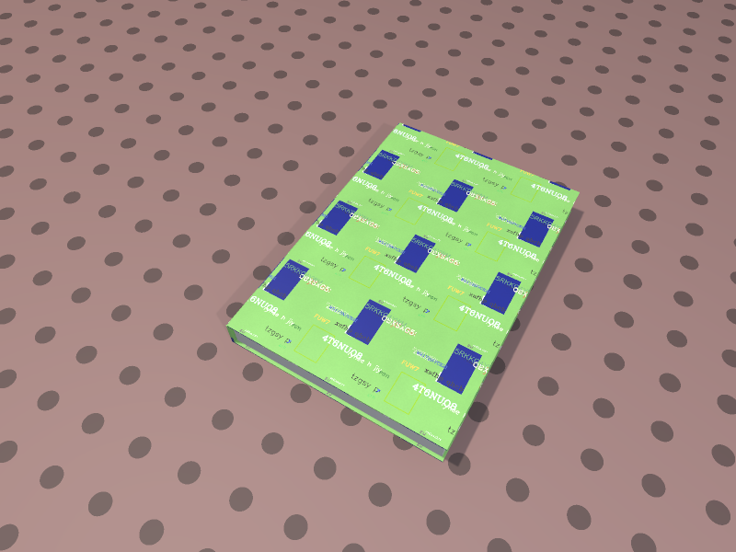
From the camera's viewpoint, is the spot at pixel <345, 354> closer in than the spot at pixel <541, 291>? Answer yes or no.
Yes.

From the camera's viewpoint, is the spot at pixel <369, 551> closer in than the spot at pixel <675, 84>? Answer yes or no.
Yes.

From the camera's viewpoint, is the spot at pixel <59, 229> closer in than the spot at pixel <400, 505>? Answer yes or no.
No.

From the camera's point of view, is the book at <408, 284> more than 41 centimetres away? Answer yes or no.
No.

